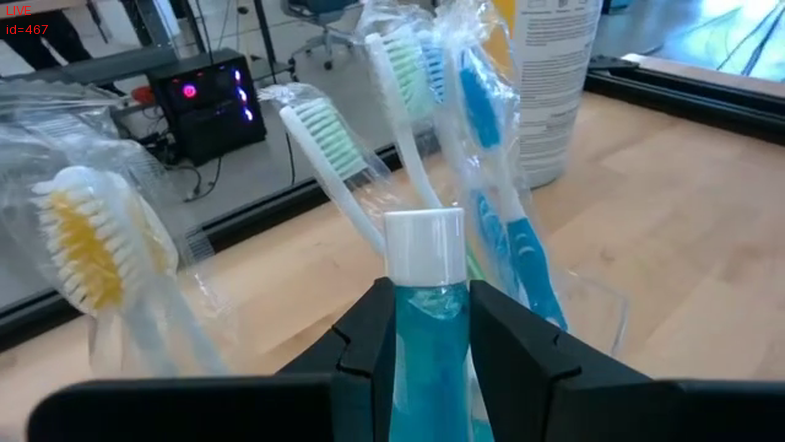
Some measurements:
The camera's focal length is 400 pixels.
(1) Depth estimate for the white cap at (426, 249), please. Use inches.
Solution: 4.0 in
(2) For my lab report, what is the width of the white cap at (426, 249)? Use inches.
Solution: 0.8 in
